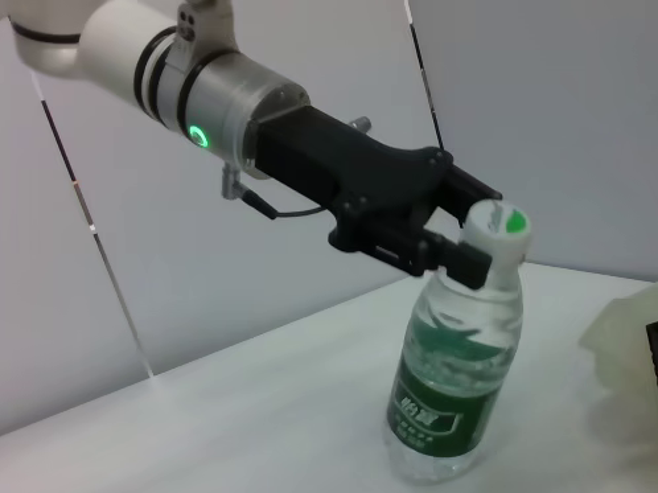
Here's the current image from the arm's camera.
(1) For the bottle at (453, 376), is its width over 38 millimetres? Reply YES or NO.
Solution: YES
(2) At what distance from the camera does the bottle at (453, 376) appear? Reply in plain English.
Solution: The bottle at (453, 376) has a depth from the camera of 43.3 centimetres.
